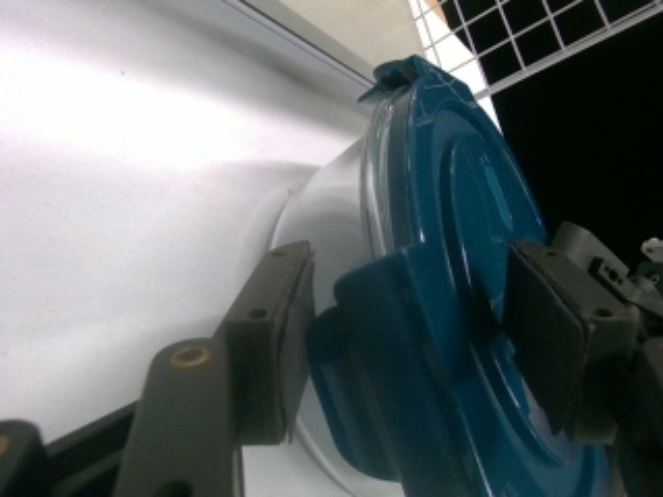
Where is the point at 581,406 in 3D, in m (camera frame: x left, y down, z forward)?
(-0.040, 0.025, 0.069)

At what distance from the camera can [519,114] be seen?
1.155m

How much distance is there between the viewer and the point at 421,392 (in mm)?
74

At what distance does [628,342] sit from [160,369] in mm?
70

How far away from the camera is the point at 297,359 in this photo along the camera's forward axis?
0.081m

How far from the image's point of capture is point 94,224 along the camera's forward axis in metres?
0.110

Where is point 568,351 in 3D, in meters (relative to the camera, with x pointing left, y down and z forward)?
(-0.039, 0.017, 0.070)

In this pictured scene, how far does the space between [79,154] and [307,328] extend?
71 millimetres

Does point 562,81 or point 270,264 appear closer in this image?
point 270,264

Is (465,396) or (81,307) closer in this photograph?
(465,396)

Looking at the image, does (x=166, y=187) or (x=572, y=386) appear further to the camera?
(x=166, y=187)

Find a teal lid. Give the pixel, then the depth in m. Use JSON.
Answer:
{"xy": [446, 311], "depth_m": 0.080}

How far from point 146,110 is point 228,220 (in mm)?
39

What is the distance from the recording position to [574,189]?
1.067 m

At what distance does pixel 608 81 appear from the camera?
1.028m

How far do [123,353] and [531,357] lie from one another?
8.9 cm

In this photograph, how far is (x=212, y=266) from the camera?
0.440ft

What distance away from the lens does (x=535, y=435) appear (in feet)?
0.287
